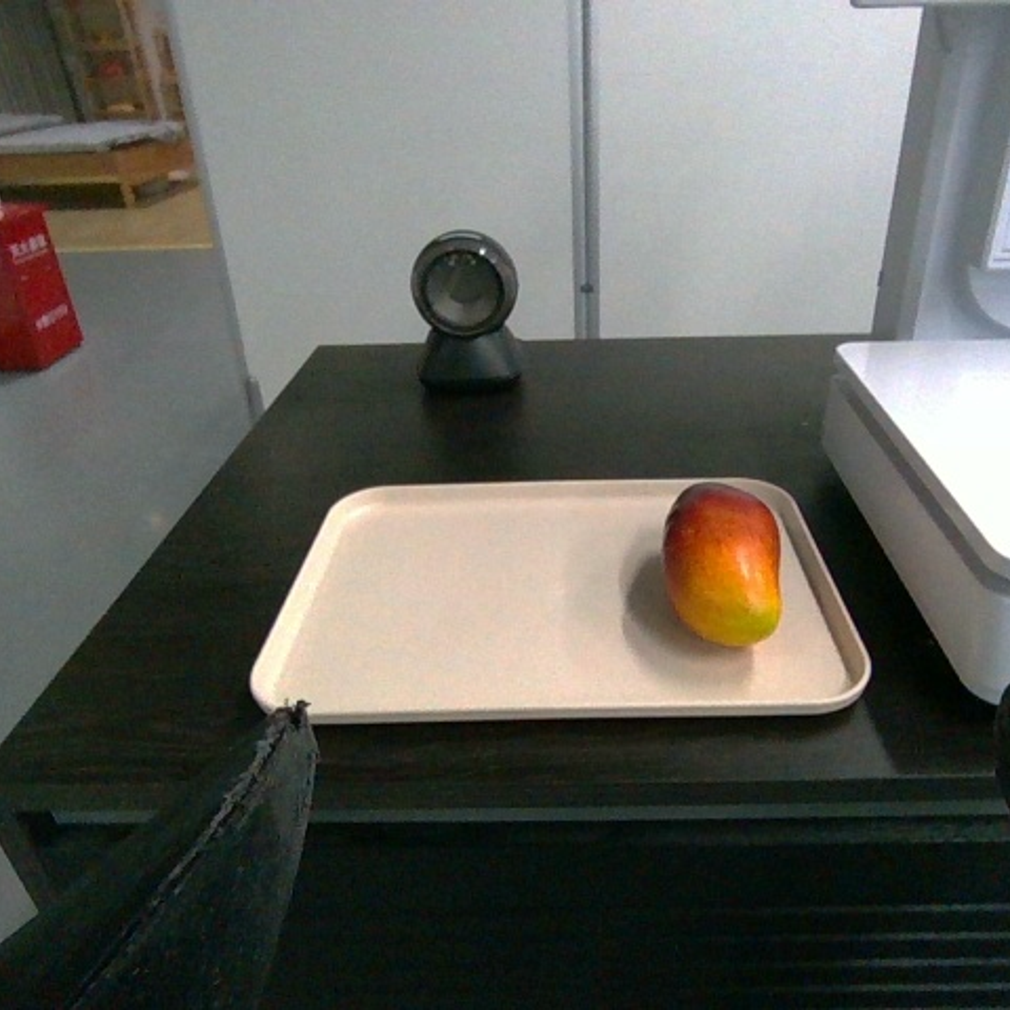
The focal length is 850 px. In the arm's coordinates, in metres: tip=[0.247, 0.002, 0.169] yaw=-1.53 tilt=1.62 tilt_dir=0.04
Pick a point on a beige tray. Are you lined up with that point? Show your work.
Beige tray: pixel (493, 602)
Spot straight below the gripper: below the image
Error right in the image ~ -0.052 m
Error up in the image ~ 0.326 m
Image right, in the arm's axes = (cos(yaw), sin(yaw)) = (cos(-1.53), sin(-1.53)) = (0.041, -0.999)
Image up, in the arm's axes = (-sin(yaw), cos(yaw)) = (0.999, 0.041)
Move = error right * image right + error up * image up = -0.052 * (0.041, -0.999) + 0.326 * (0.999, 0.041) = (0.324, 0.065) m
New position = tip + move = (0.247, 0.002) + (0.324, 0.065) = (0.571, 0.067) m
Length of the move = sqrt(0.324**2 + 0.065**2) = 0.330 m
Lined up (within 0.02 m)? 0.330 >= 0.02, so no
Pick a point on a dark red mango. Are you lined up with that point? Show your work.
Dark red mango: pixel (724, 562)
Spot straight below the gripper: below the image
Error right in the image ~ 0.068 m
Error up in the image ~ 0.281 m
Image right, in the arm's axes = (cos(yaw), sin(yaw)) = (cos(-1.53), sin(-1.53)) = (0.041, -0.999)
Image up, in the arm's axes = (-sin(yaw), cos(yaw)) = (0.999, 0.041)
Move = error right * image right + error up * image up = 0.068 * (0.041, -0.999) + 0.281 * (0.999, 0.041) = (0.284, -0.056) m
New position = tip + move = (0.247, 0.002) + (0.284, -0.056) = (0.531, -0.054) m
Length of the move = sqrt(0.284**2 + (-0.056)**2) = 0.289 m
Lined up (within 0.02 m)? 0.289 >= 0.02, so no
